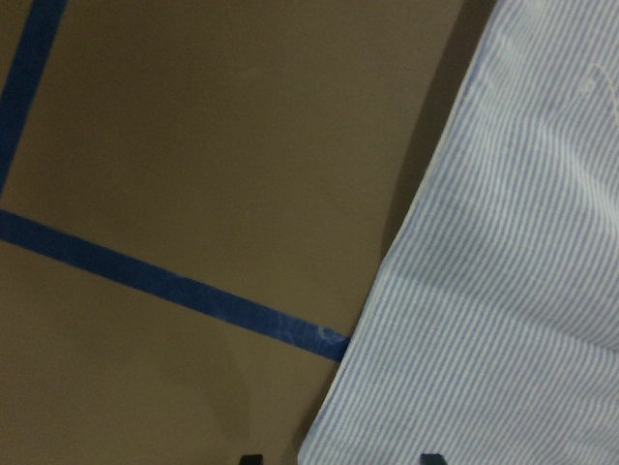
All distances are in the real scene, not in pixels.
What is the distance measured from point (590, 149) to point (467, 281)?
56mm

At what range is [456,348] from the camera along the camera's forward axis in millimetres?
141

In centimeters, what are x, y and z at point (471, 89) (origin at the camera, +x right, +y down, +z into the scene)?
(4.8, -4.3, 13.4)

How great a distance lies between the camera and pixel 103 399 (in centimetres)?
14.9

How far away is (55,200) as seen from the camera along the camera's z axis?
14.1 centimetres

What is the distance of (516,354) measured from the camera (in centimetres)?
14.2

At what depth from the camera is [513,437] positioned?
0.491ft

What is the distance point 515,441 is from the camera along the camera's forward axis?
0.150 meters

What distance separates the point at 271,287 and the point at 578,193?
0.099 m

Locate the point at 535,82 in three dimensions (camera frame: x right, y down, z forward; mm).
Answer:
(68, -46, 136)

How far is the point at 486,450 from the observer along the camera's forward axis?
0.494ft

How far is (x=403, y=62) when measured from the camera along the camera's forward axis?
139 millimetres

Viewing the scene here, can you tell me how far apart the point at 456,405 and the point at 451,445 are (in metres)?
0.015

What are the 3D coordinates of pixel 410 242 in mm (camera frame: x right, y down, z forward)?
(31, 2, 137)

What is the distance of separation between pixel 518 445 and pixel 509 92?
0.378 feet

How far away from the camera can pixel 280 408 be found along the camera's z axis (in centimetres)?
15.0

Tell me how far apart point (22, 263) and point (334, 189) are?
4.01 inches

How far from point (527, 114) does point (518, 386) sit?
85 millimetres
